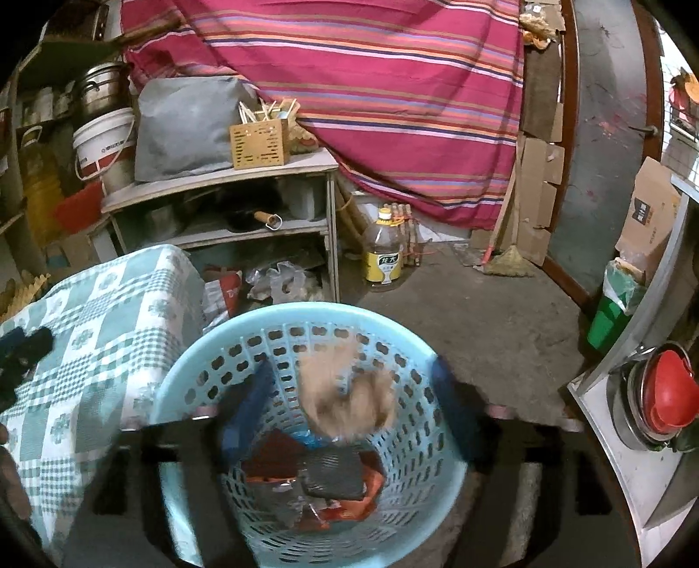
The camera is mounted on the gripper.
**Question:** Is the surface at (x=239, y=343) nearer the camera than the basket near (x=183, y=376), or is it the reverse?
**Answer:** basket near (x=183, y=376)

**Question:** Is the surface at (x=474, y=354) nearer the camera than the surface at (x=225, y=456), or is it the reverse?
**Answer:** surface at (x=225, y=456)

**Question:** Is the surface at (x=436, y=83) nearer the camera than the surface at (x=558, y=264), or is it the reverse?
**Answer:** surface at (x=436, y=83)

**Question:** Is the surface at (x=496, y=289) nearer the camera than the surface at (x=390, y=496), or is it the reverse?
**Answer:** surface at (x=390, y=496)

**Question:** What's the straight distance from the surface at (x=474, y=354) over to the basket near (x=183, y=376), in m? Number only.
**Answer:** 0.875

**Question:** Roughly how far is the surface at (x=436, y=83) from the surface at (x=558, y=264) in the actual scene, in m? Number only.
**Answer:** 1.083

